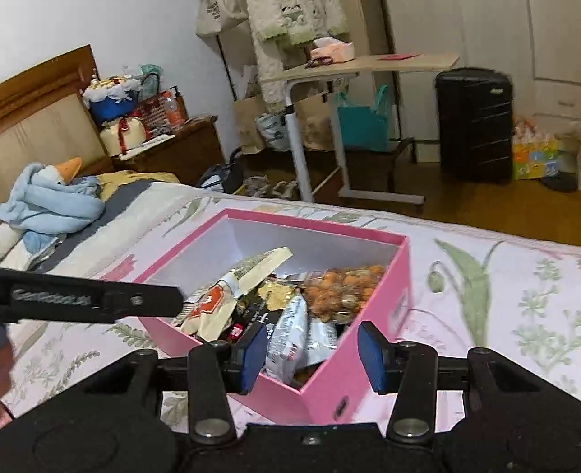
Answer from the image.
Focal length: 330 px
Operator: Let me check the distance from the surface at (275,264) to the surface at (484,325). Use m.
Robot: 0.26
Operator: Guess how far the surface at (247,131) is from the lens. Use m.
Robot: 1.89
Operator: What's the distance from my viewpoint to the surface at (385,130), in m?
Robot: 1.55
